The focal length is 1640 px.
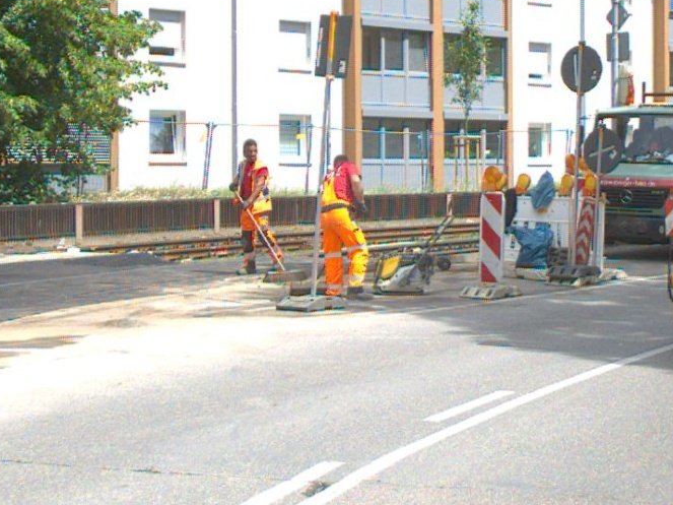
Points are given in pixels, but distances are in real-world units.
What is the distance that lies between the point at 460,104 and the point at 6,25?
2472cm

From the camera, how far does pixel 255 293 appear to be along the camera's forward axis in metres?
18.8

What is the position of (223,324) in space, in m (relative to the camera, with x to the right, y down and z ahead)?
(-1.05, 0.64, 15.36)

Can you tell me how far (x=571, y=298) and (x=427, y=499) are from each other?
11462mm

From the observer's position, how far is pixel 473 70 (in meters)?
45.7

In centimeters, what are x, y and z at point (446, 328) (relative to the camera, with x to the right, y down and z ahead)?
(103, 68, 1540)

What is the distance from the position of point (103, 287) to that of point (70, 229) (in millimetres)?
10327

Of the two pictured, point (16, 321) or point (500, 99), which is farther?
point (500, 99)

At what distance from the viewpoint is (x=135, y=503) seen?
25.1ft

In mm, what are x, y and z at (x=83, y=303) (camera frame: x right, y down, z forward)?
(-2622, 493, 17122)

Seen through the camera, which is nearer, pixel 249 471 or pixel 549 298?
pixel 249 471

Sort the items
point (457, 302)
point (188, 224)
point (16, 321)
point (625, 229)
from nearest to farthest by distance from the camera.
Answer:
point (16, 321) → point (457, 302) → point (625, 229) → point (188, 224)

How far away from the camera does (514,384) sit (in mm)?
11660

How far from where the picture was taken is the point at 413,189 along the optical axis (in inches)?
1625

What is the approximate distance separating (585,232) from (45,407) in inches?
519

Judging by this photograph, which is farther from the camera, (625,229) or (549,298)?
(625,229)

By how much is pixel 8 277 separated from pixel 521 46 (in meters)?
36.2

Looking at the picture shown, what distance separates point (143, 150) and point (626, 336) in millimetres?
30147

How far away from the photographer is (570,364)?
12959 mm

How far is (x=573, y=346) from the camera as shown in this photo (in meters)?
14.1

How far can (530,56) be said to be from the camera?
55311mm

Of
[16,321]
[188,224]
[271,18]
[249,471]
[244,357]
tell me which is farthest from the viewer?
[271,18]

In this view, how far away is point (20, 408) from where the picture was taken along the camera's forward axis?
406 inches
